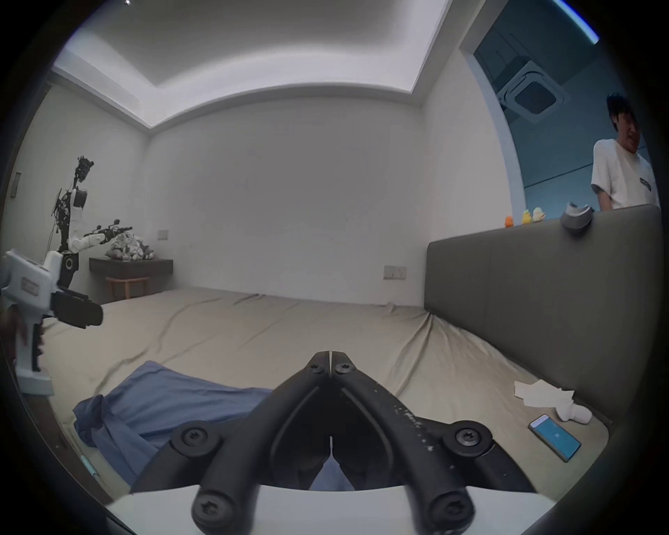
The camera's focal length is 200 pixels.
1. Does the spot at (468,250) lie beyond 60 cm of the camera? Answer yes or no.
Yes
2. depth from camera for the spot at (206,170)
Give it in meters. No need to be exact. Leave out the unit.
1.43
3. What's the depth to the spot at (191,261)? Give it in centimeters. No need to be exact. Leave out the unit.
147
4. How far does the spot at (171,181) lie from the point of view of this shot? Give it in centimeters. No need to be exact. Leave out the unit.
144
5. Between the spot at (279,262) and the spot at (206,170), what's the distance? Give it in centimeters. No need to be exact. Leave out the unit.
116
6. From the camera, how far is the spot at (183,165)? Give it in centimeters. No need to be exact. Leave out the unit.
143
